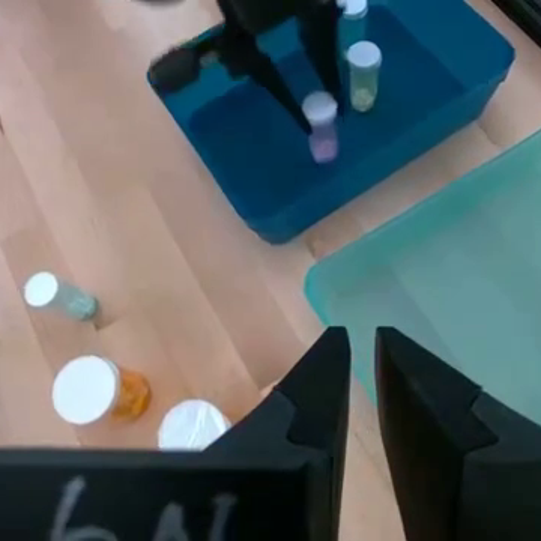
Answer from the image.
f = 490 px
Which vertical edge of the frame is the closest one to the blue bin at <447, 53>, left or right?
Right.
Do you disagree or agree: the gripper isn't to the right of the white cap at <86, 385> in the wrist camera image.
Disagree.
